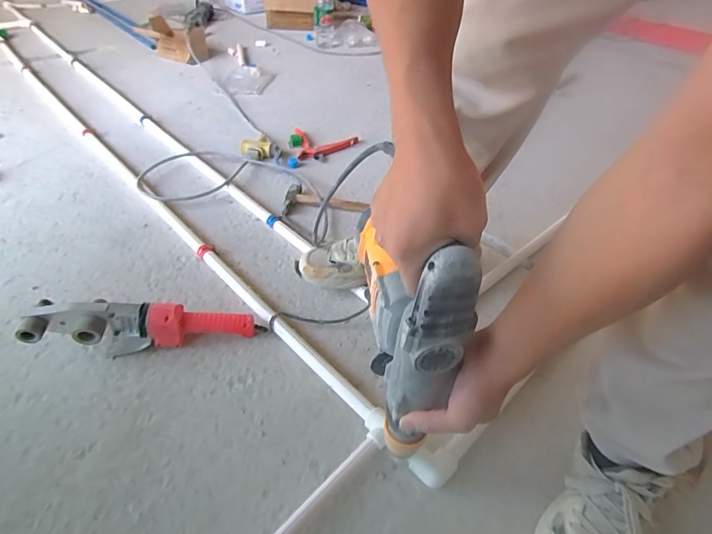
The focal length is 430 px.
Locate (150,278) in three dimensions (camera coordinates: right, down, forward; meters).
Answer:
(-0.406, 0.022, 0.866)

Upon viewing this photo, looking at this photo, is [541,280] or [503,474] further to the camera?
[503,474]

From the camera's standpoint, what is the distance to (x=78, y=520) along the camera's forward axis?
1.845ft

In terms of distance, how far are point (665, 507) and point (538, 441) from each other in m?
0.186

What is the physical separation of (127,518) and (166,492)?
0.168ft

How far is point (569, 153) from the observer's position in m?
1.158

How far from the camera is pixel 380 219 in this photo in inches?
14.02

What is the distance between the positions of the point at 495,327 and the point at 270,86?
1476 mm

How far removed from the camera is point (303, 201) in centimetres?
103.9

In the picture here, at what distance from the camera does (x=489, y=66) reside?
18.92 inches

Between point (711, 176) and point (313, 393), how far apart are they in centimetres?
58.9

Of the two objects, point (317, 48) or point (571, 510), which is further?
point (317, 48)

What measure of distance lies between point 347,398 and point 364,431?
0.057 metres

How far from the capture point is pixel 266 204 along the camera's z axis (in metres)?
1.030

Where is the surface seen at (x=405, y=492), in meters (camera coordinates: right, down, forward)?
(0.068, 0.306, 0.579)

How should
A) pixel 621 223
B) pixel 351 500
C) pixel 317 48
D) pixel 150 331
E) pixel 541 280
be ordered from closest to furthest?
pixel 621 223, pixel 541 280, pixel 351 500, pixel 150 331, pixel 317 48

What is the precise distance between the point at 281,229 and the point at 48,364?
481 mm

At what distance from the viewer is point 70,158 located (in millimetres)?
1174

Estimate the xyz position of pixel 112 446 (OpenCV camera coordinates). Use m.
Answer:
(-0.346, 0.256, 0.623)

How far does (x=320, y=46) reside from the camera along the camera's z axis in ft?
6.541

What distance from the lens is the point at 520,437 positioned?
64.6 centimetres

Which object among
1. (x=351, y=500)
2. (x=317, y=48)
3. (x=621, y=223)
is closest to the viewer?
(x=621, y=223)

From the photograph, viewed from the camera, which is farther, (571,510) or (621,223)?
(571,510)
